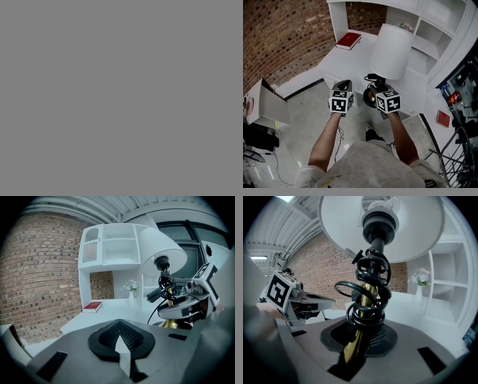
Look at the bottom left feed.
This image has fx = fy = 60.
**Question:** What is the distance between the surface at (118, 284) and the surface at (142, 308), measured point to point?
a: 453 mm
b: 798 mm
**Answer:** b

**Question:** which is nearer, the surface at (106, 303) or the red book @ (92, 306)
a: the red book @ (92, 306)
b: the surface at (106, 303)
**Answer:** a

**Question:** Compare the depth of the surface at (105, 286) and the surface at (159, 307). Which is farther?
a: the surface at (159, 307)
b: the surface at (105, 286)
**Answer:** b

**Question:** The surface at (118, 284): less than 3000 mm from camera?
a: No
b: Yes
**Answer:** b

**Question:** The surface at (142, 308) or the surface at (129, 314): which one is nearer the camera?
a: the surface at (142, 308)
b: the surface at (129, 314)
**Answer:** b

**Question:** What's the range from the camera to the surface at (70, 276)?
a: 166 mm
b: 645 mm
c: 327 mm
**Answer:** b

